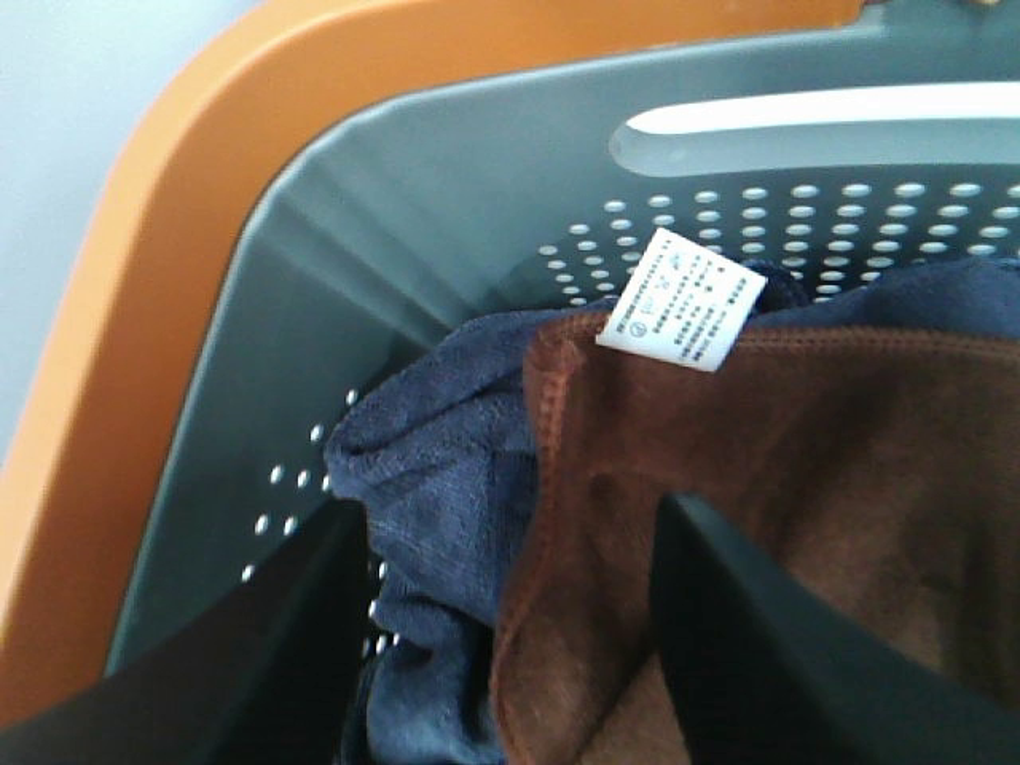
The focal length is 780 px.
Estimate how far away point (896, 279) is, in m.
0.185
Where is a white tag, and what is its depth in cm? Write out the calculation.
Location: (678, 300)
Endpoints: (628, 282), (736, 339)
Apparent span = √((736 - 628)² + (339 - 282)²) = 122 px
Actual span ≈ 2.8 cm
Distance = focal length × actual span / apparent span = 780 × 2.8 / 122 = 17.9 cm
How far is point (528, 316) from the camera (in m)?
0.209
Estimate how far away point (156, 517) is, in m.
0.135
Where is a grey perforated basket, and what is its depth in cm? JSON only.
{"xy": [399, 206], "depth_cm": 16.7}
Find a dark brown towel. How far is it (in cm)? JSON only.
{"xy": [796, 461], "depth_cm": 17.8}
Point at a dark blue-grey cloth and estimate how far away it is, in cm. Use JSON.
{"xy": [432, 478], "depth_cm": 18.9}
